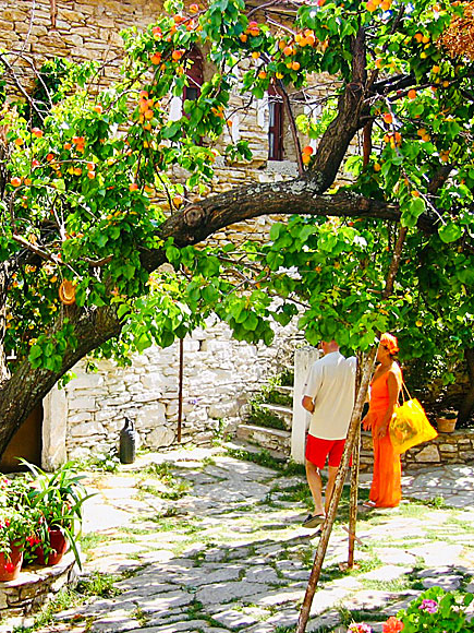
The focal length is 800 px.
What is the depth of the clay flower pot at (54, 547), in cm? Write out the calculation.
Edges: (63, 531), (40, 565)
Physical span: about 25.5 cm
Apparent span = sqrt((63 - 40)^2 + (565 - 531)^2) = 41 px
Depth = focal length * physical span / apparent span = 800 * 25.5 / 41 = 497.6 cm
